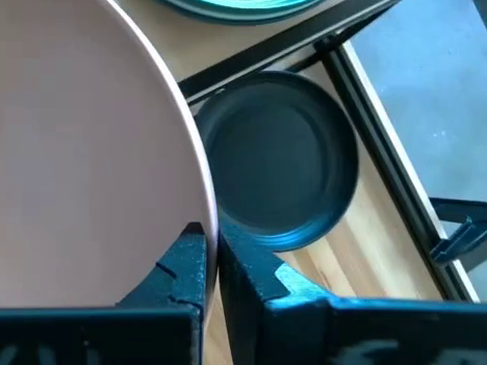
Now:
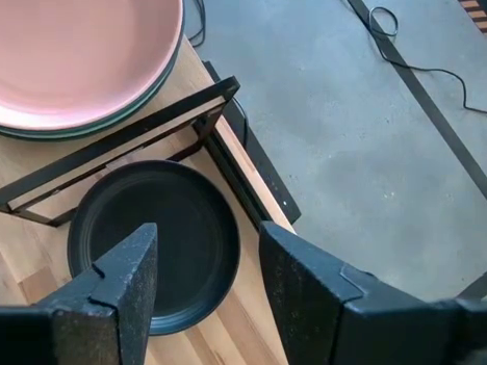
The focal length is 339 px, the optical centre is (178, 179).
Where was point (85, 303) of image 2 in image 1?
on the gripper
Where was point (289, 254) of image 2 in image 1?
on the gripper
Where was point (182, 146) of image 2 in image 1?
[297, 58]
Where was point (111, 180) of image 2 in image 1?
[228, 92]
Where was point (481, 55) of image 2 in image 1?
out of view
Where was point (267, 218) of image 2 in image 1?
[386, 142]
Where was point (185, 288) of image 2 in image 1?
[297, 209]
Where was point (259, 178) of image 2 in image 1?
[378, 98]
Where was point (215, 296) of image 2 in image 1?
[327, 220]
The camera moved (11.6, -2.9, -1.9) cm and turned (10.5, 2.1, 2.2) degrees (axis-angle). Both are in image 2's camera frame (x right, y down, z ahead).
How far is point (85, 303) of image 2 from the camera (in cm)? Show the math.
Match in image 1: it moves with the camera, so can't triangulate
Depth ≈ 5.8 cm
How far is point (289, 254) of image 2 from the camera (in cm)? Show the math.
Match in image 1: it moves with the camera, so can't triangulate
Depth ≈ 8.2 cm
